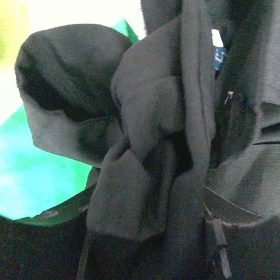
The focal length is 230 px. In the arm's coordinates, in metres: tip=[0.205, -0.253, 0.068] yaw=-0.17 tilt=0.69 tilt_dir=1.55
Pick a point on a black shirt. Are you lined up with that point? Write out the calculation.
Black shirt: pixel (158, 117)
Spot straight below the gripper: (148, 171)
Gap right in the image: about 0.011 m
Gap up in the image: about 0.040 m
Image right, in the arm's axes = (cos(yaw), sin(yaw)) = (cos(-0.17), sin(-0.17)) = (0.986, -0.169)
Image up, in the arm's axes = (-sin(yaw), cos(yaw)) = (0.169, 0.986)
Move = gap right * image right + gap up * image up = 0.011 * (0.986, -0.169) + 0.040 * (0.169, 0.986) = (0.018, 0.038) m
Goal = tip + move = (0.205, -0.253) + (0.018, 0.038) = (0.223, -0.215) m
Length of the move = sqrt(0.018^2 + 0.038^2) = 0.042 m
Lined up (within 0.02 m)? 0.042 >= 0.02, so no
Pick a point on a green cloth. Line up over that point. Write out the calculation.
Green cloth: pixel (19, 169)
Spot straight below the gripper: (148, 171)
Gap right in the image: about -0.129 m
Gap up in the image: about -0.019 m
Image right, in the arm's axes = (cos(yaw), sin(yaw)) = (cos(-0.17), sin(-0.17)) = (0.986, -0.169)
Image up, in the arm's axes = (-sin(yaw), cos(yaw)) = (0.169, 0.986)
Move = gap right * image right + gap up * image up = -0.129 * (0.986, -0.169) + (-0.019) * (0.169, 0.986) = (-0.130, 0.003) m
Goal = tip + move = (0.205, -0.253) + (-0.130, 0.003) = (0.075, -0.250) m
Length of the move = sqrt((-0.130)^2 + 0.003^2) = 0.130 m
Lined up before the move (within 0.02 m)? 0.130 >= 0.02, so no
